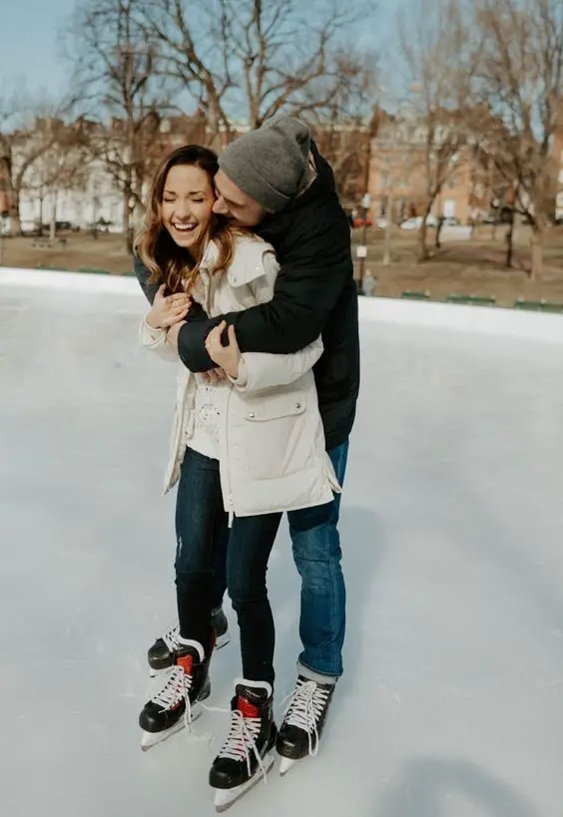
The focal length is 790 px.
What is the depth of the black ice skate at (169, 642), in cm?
172.6
